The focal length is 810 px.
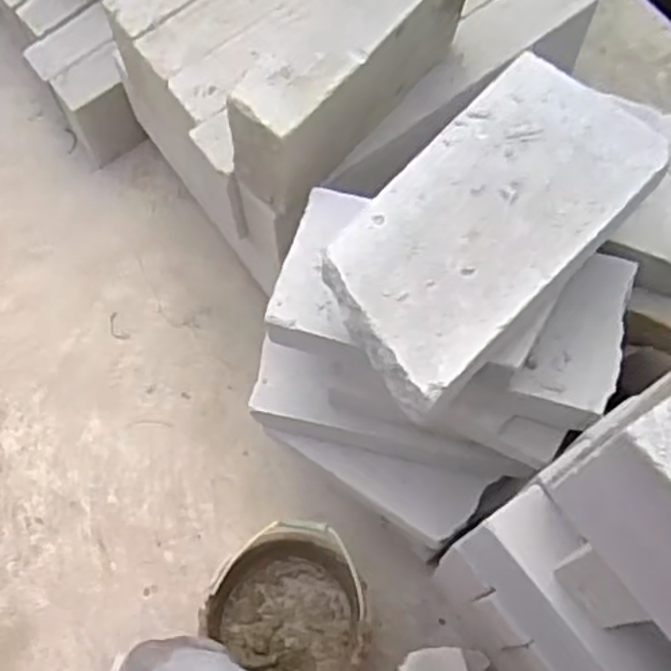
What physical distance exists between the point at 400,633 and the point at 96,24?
1.236m

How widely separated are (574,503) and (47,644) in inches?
42.28

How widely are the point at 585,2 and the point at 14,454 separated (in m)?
1.205

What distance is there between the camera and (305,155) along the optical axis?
3.400ft

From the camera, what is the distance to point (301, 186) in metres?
1.087

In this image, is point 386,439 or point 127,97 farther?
point 127,97

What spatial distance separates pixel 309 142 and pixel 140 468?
750 mm

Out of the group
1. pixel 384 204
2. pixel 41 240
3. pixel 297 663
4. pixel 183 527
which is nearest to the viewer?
pixel 384 204

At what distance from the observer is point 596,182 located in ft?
2.878

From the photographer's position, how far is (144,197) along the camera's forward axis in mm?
1672

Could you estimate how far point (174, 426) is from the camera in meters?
1.501

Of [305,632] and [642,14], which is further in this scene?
[642,14]

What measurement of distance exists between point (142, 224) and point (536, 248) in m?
1.004

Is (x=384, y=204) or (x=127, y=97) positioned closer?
(x=384, y=204)

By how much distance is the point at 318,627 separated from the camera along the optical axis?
49.91 inches

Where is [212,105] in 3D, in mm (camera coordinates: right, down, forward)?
(-182, -331, 1196)

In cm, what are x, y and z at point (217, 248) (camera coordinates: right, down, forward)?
(-23.7, -17.1, 161.7)

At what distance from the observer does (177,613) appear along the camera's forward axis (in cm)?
136.1

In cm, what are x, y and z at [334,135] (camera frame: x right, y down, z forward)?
(-0.4, -25.9, 109.3)

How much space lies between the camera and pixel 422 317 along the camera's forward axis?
824 millimetres

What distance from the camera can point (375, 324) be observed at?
0.822 meters

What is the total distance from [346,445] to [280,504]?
0.334m

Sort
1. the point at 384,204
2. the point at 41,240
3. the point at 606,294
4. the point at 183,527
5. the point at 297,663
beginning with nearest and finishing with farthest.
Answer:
the point at 384,204, the point at 606,294, the point at 297,663, the point at 183,527, the point at 41,240
